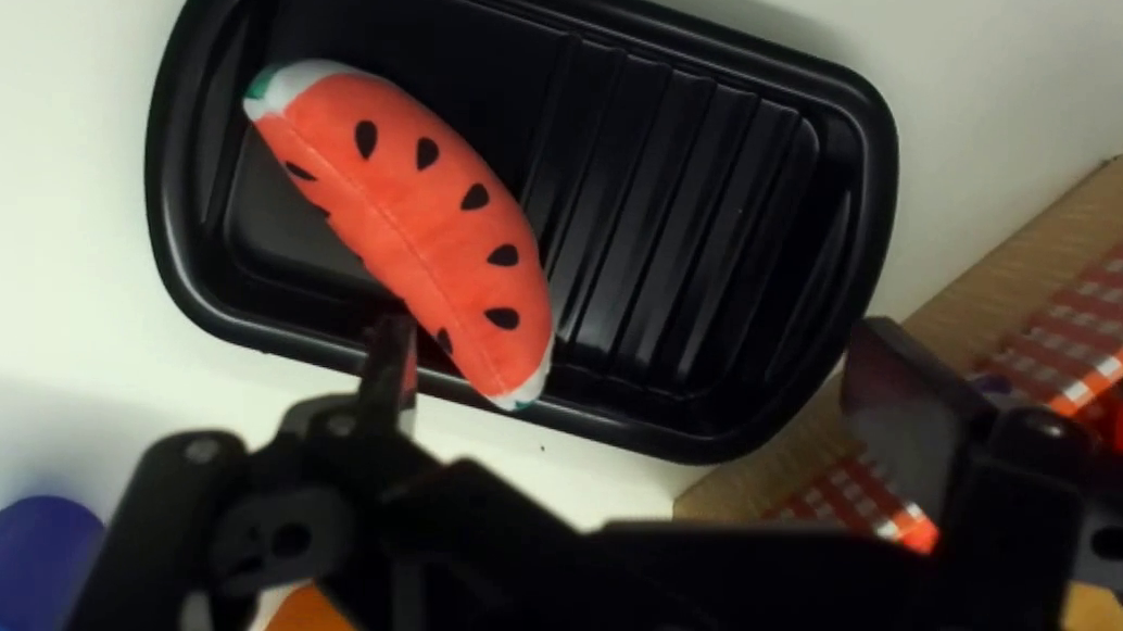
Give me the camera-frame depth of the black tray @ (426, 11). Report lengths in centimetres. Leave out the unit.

28.1

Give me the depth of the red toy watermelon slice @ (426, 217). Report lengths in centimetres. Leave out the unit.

25.5

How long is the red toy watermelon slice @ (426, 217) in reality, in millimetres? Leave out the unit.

124

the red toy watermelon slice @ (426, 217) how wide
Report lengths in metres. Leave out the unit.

0.053

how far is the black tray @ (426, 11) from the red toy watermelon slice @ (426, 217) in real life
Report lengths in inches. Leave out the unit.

3.1

